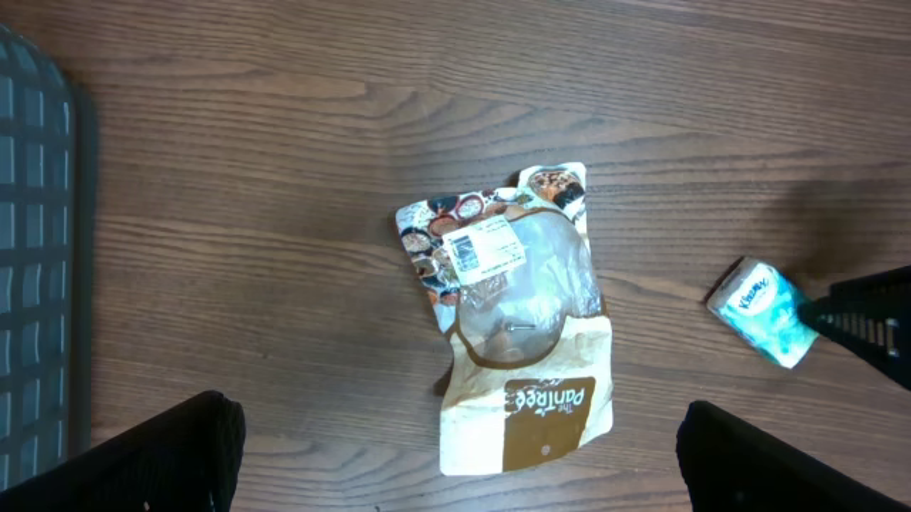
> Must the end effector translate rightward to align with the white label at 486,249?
yes
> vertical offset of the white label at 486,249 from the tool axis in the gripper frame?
The gripper's vertical error to the white label at 486,249, expressed in its own frame, is 63 mm down.
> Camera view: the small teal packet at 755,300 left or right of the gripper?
Looks like right.
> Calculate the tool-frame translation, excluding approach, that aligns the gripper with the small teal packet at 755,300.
The gripper should go 224 mm to the right and 110 mm down.
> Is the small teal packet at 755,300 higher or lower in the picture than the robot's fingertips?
The small teal packet at 755,300 is higher in the picture.
